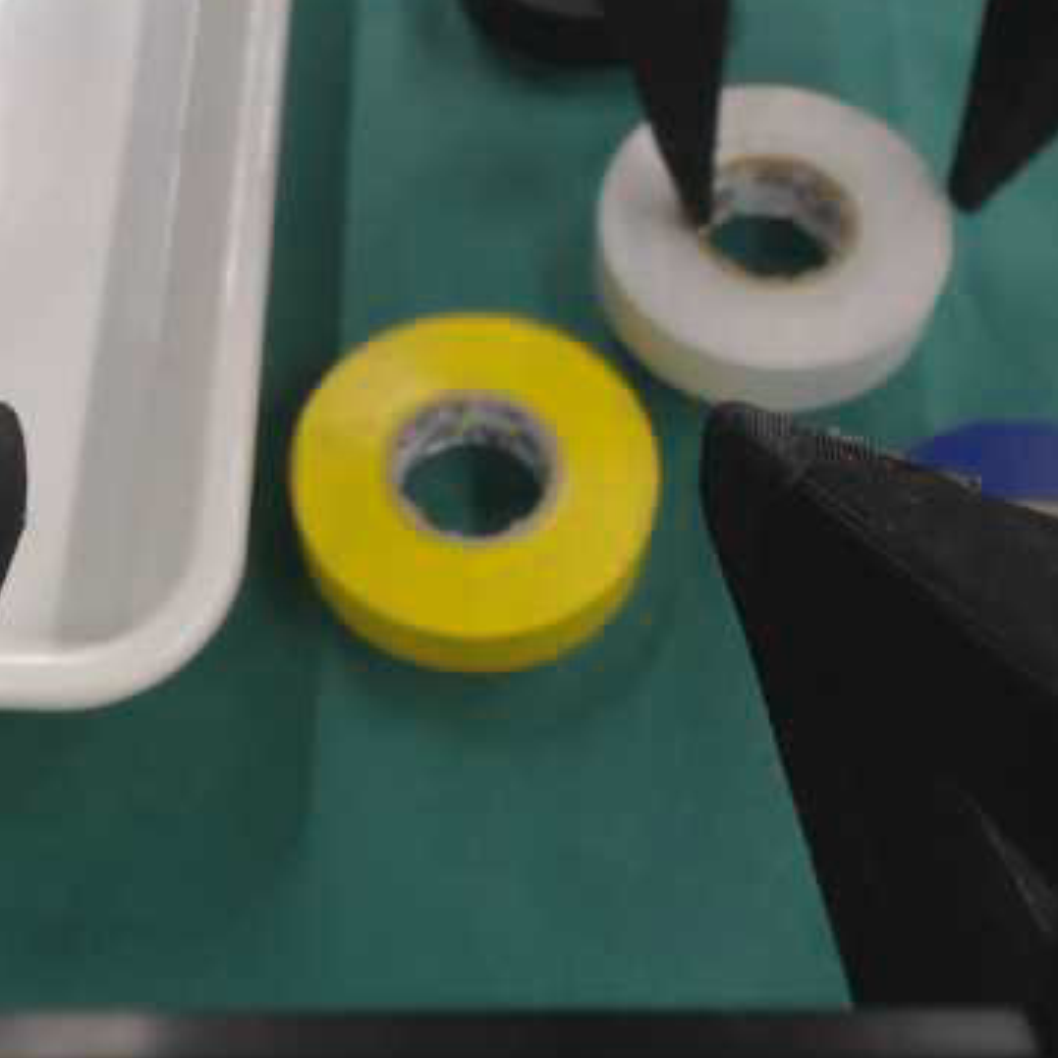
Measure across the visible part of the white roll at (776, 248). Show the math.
Actual span ≈ 7.5 cm
Edge pixels: (600, 240), (951, 257)
Span in the image = √((951 - 600)² + (257 - 240)²) = 351 px
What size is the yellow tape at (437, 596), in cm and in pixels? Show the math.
Actual span ≈ 7.3 cm
Edge pixels: (293, 493), (655, 493)
Span in the image = 655 - 293 = 362 px
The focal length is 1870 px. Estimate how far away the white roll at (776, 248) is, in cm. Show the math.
Distance = focal length · actual span / span in the image = 1870 · 7.5 / 351 = 40.0 cm
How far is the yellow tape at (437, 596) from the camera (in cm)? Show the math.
Distance = focal length · actual span / span in the image = 1870 · 7.3 / 362 = 37.7 cm
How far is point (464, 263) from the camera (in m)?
0.431
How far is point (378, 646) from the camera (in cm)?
38.1
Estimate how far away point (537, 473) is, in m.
0.395
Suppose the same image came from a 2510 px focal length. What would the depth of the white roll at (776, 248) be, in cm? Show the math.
Distance = focal length · actual span / span in the image = 2510 · 7.5 / 351 = 53.6 cm
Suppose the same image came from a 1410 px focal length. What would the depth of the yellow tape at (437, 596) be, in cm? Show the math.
Distance = focal length · actual span / span in the image = 1410 · 7.3 / 362 = 28.4 cm
